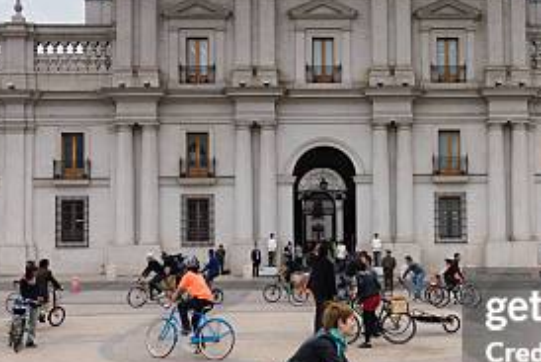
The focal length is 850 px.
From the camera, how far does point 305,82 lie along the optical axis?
38025mm

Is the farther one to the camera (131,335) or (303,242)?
(303,242)

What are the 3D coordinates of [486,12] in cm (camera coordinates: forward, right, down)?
(3742, 968, -753)

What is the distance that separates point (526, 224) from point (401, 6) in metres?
11.0

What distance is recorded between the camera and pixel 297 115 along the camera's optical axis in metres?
37.8

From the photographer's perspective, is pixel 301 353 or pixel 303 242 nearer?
pixel 301 353

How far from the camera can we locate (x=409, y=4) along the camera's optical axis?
123 ft

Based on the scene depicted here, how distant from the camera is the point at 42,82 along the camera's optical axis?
38.8m

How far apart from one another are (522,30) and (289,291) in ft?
58.6

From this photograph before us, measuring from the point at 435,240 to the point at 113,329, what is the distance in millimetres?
20380

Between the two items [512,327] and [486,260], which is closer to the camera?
[512,327]

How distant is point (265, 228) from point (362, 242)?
427cm

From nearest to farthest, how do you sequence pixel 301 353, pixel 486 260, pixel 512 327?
1. pixel 301 353
2. pixel 512 327
3. pixel 486 260

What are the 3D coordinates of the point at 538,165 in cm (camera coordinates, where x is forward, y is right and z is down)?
(3711, 1197, -72)

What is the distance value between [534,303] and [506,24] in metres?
26.4

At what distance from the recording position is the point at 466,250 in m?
36.8

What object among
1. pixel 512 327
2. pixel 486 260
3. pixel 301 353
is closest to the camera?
pixel 301 353

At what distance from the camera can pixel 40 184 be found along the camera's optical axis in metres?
38.6

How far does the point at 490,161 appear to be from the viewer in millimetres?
36863

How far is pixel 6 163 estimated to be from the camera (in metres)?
38.6

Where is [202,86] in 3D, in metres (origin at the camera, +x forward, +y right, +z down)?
(38.06, -2.95, -4.18)

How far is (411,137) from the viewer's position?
37.2m

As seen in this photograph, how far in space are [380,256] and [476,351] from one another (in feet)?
66.6
